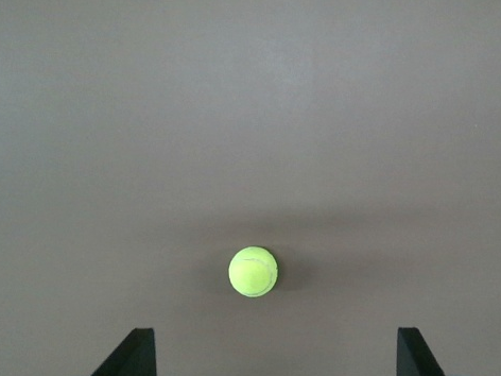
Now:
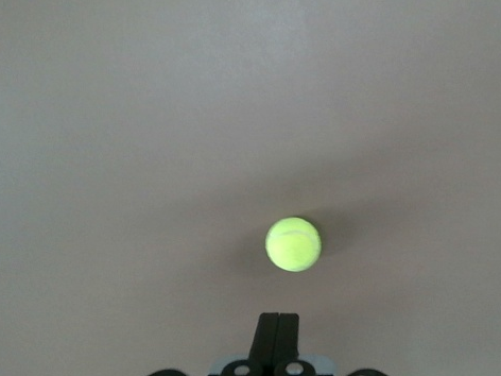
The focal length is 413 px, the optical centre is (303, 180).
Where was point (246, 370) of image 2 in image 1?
on the gripper
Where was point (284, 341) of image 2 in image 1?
on the gripper
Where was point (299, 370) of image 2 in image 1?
on the gripper
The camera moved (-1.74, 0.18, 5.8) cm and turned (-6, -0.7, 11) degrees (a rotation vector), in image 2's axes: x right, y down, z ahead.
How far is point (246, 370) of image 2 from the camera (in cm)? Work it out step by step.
Match in image 1: it moves with the camera, so can't triangulate
Depth by eye ≈ 11.5 cm
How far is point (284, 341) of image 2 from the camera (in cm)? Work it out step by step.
Match in image 1: it moves with the camera, so can't triangulate
Depth by eye ≈ 13.7 cm
